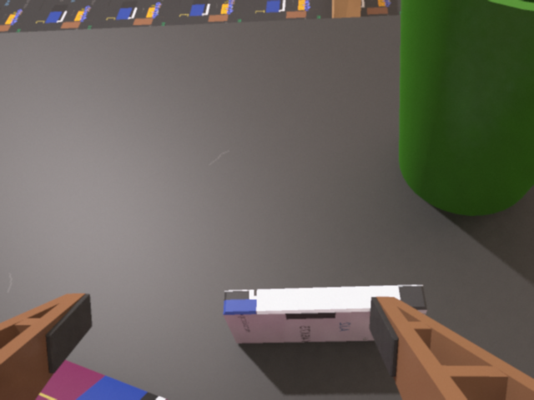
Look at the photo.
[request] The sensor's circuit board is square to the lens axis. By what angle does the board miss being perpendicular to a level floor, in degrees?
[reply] 55
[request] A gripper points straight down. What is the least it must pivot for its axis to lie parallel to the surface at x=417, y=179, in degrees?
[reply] 7
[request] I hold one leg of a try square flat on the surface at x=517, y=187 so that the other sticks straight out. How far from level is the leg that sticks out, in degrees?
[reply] 7
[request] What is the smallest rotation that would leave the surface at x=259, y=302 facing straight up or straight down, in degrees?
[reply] 0
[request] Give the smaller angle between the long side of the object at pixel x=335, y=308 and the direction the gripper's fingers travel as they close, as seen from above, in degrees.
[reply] 0
